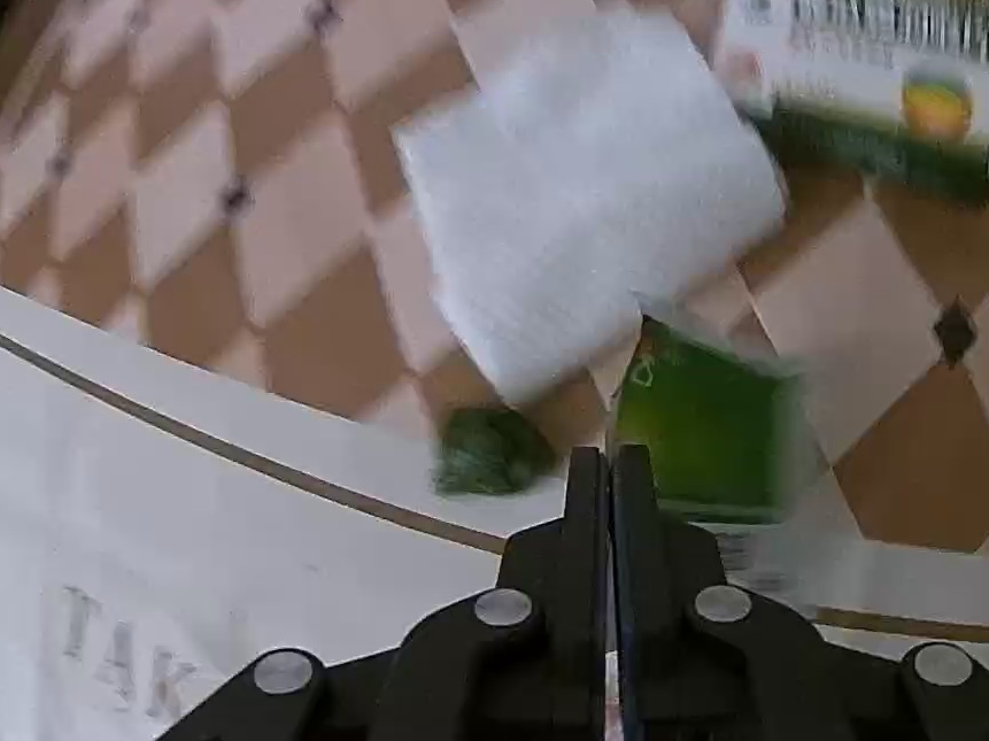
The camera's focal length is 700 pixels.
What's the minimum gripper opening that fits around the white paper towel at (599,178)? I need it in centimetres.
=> 10 centimetres
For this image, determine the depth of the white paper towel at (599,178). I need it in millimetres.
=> 203 millimetres
